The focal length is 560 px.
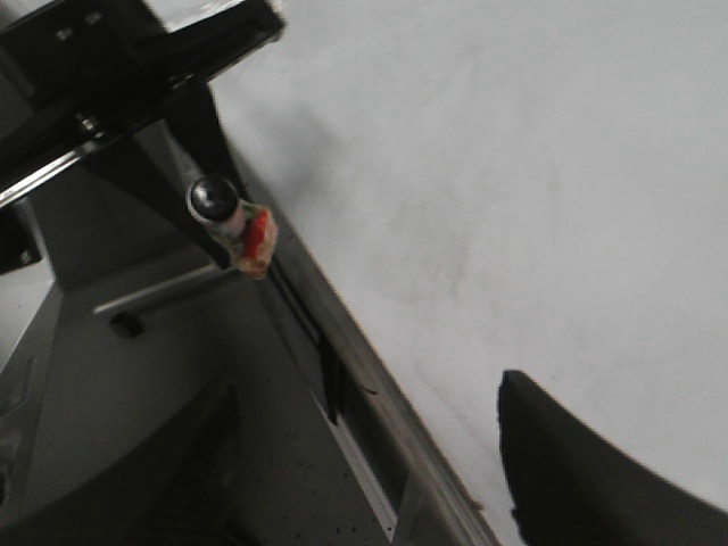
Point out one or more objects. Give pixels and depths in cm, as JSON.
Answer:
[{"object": "rail", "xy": [375, 388], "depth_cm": 29.4}]

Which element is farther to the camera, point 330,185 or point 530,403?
point 330,185

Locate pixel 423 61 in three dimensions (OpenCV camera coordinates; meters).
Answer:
(0.032, -0.115, 0.323)

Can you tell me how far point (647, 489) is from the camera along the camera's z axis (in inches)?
2.81

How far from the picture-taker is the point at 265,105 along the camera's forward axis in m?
0.397

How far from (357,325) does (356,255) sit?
4.1cm

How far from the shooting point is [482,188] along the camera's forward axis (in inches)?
10.83

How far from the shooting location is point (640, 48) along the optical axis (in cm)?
29.5

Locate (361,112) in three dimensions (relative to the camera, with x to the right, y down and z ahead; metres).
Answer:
(-0.005, -0.090, 0.337)

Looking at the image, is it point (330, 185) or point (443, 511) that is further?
point (330, 185)

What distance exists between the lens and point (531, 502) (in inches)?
3.66

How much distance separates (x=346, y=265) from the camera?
32.5cm

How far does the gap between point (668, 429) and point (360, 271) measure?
0.554ft

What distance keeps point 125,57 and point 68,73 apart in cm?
2.1

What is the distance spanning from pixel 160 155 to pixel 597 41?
0.232 metres

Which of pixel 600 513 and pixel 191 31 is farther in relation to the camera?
pixel 191 31

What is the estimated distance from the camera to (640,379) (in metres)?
0.219

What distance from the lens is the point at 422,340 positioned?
0.284 m
